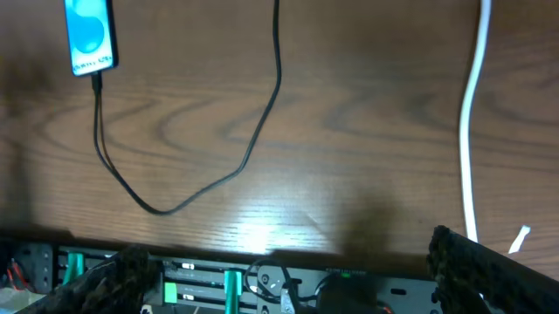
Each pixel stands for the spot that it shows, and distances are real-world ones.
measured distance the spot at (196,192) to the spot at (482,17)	15.5 in
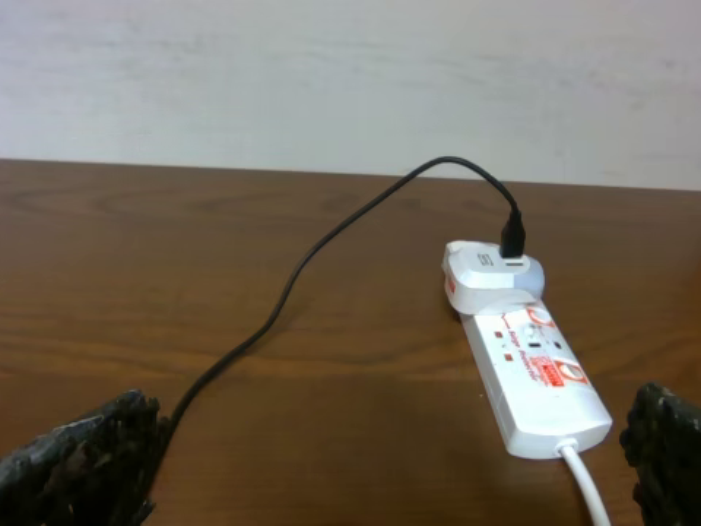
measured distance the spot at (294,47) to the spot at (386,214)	8.4 in
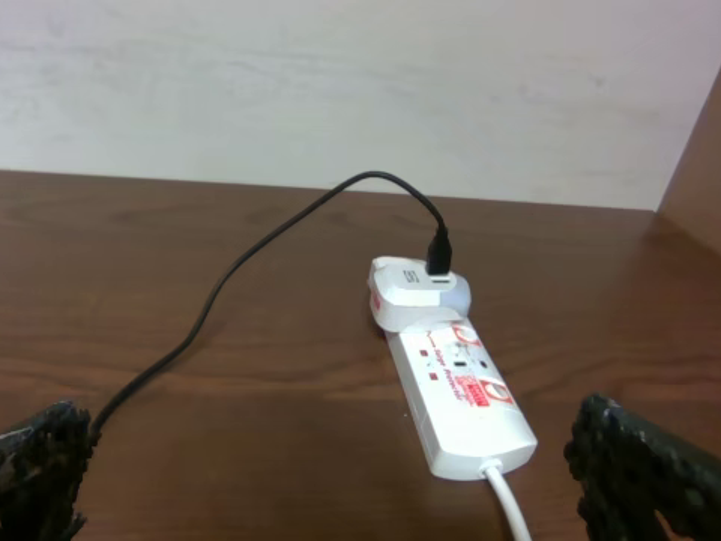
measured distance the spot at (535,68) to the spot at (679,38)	6.8 in
